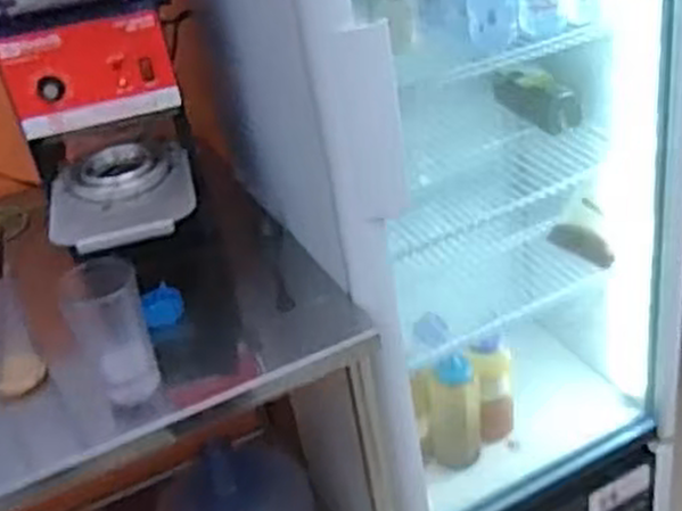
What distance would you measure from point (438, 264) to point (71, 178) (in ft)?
1.862

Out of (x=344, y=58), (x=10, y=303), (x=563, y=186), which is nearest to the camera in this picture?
(x=344, y=58)

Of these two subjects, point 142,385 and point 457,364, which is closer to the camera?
point 142,385

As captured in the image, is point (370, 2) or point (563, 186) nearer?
point (370, 2)

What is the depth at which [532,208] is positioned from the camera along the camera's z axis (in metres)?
1.367

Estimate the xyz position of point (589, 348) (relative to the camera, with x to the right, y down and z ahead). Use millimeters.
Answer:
(416, 157, 1451)

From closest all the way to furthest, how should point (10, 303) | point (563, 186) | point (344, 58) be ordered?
1. point (344, 58)
2. point (10, 303)
3. point (563, 186)

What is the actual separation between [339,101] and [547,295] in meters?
0.584

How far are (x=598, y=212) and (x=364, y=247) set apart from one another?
473 millimetres

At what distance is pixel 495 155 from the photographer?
1.350 m

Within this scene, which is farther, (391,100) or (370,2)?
(370,2)

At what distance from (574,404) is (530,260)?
28.2 centimetres

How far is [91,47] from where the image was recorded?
3.586ft

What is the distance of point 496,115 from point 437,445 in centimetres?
53.4

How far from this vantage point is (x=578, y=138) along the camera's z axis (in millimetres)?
1321

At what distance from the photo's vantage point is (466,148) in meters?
1.351

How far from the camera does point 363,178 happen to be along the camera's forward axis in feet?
3.321

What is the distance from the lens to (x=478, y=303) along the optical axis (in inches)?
55.21

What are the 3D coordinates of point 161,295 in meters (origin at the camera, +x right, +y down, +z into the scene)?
(-0.214, 0.048, 1.084)

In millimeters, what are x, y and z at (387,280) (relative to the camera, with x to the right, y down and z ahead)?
(57, 30, 1069)

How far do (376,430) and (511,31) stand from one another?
0.547m

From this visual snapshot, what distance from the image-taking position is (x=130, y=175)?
44.61 inches

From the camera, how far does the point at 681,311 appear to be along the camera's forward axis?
133.3 centimetres
